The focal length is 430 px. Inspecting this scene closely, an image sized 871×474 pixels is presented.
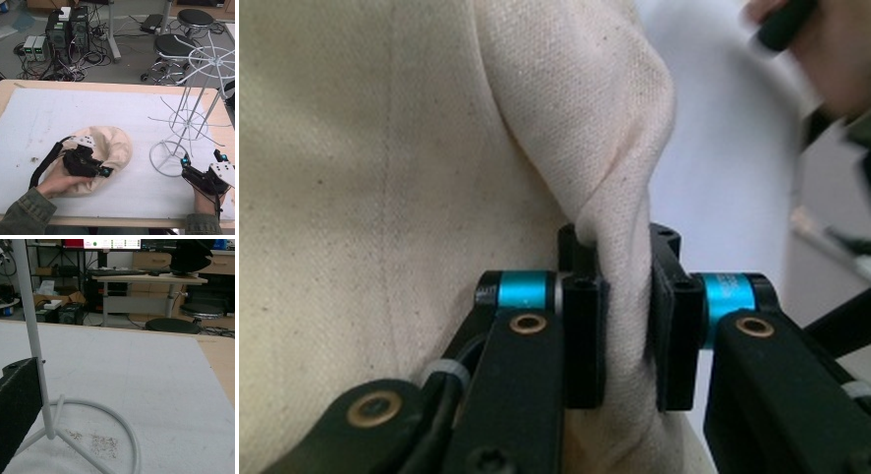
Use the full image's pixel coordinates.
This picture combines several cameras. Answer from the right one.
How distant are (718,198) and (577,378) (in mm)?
196

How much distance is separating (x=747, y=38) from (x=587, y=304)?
37.0cm

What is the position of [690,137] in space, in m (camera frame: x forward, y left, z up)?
(0.269, -0.086, 0.063)

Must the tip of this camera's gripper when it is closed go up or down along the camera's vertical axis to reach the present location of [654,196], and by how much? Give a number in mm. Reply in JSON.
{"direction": "up", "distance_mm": 30}

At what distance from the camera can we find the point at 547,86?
9.2cm

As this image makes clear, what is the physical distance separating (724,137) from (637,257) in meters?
0.22

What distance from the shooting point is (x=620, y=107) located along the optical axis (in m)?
0.10

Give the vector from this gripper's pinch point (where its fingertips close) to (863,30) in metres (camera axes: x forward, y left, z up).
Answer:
(0.139, -0.175, 0.134)

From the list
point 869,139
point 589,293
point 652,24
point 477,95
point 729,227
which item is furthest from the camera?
point 652,24

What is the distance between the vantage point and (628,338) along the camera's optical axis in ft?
0.29

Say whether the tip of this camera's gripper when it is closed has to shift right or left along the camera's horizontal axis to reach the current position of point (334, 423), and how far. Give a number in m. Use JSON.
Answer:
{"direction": "left", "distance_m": 0.042}

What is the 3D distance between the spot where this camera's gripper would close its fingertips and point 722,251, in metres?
0.14

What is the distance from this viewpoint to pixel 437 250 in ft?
0.48

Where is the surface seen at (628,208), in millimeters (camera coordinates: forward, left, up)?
(91, -16, 6)

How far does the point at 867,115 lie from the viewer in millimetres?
276

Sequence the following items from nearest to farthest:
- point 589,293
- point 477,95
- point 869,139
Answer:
1. point 589,293
2. point 477,95
3. point 869,139

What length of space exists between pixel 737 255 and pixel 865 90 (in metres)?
0.15

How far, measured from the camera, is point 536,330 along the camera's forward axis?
2.81 inches

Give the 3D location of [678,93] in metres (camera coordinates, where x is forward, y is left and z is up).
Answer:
(0.286, -0.084, 0.097)

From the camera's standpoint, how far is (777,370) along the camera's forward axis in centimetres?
6.0

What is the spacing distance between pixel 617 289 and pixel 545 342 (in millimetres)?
25

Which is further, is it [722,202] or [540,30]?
[722,202]

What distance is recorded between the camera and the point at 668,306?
8.2cm

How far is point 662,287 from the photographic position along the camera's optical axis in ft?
0.28

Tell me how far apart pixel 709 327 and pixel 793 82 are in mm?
352

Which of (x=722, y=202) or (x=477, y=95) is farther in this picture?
(x=722, y=202)
